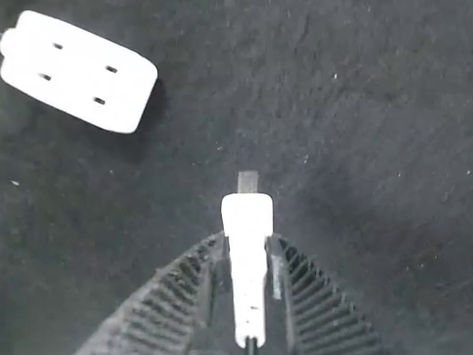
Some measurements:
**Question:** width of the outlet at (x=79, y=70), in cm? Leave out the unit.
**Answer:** 2.9

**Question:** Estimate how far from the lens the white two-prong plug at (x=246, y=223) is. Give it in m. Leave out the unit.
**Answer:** 0.118

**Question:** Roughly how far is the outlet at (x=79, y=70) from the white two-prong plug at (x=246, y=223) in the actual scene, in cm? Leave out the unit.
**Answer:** 8.3

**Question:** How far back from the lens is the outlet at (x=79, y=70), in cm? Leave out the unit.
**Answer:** 14.5

